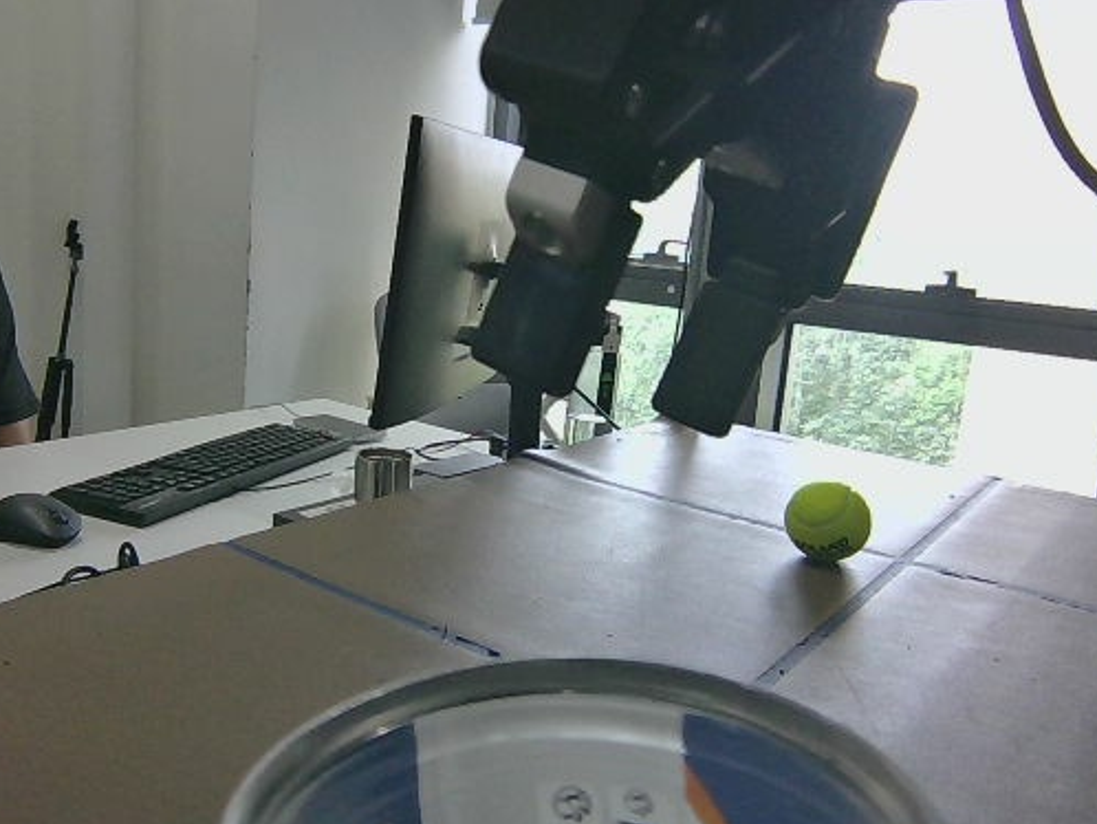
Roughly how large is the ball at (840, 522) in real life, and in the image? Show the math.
True size ≈ 6.7 cm
Endpoints: (785, 522), (871, 522)
Apparent size = 871 − 785 = 86 px
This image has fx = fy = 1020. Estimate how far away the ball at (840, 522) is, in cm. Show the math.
Distance = focal length × true size / apparent size = 1020 × 6.7 / 86 = 79.5 cm
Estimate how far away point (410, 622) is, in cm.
67.0
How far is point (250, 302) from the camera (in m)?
2.44
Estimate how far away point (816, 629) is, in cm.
70.8
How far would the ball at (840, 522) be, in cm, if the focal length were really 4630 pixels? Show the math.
Distance = focal length × true size / apparent size = 4630 × 6.7 / 86 = 360.7 cm
